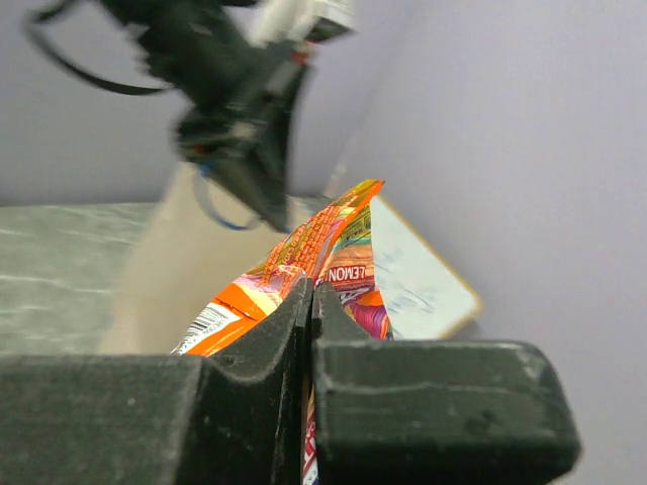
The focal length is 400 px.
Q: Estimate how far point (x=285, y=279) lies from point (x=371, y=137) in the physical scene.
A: The segment joining point (x=371, y=137) and point (x=285, y=279) has a length of 77.1 centimetres.
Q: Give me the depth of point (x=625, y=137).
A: The estimated depth of point (x=625, y=137) from the camera is 51.0 centimetres.
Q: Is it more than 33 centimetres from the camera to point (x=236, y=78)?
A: no
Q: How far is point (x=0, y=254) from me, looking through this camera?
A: The camera sees point (x=0, y=254) at a depth of 52.0 centimetres.
